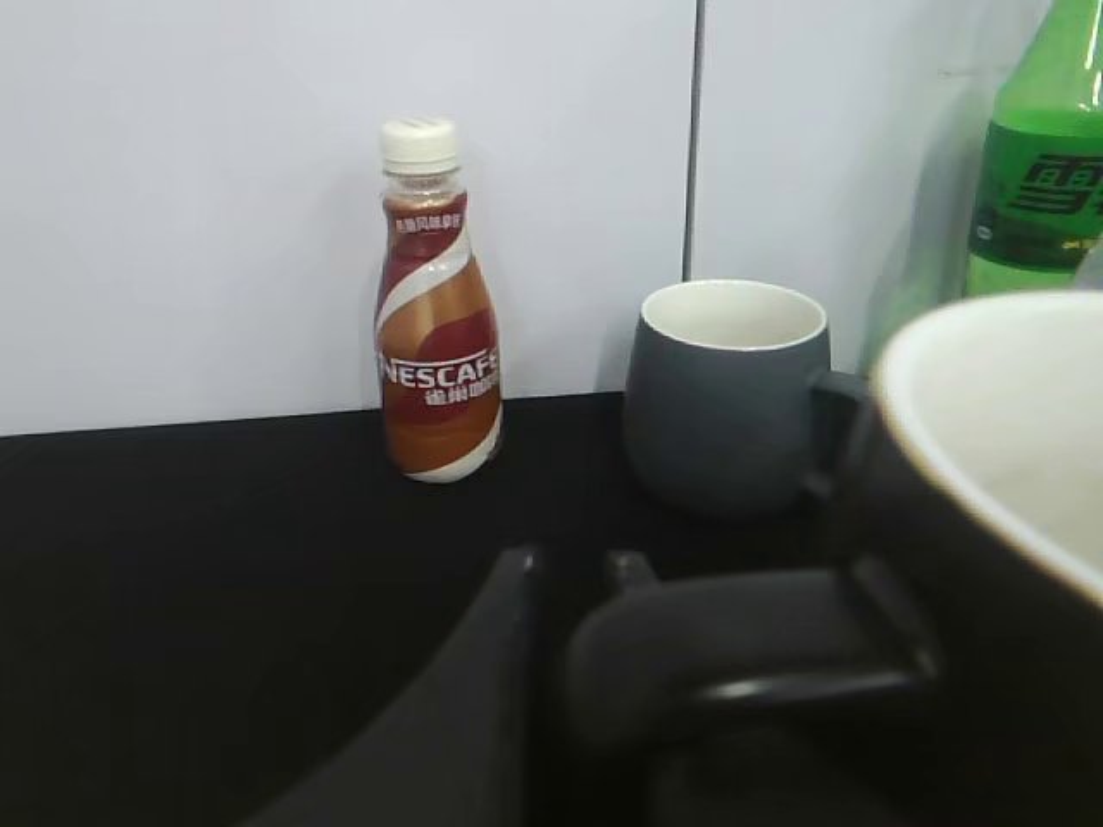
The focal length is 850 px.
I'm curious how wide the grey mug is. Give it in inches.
3.2 inches
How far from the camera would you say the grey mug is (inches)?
13.1 inches
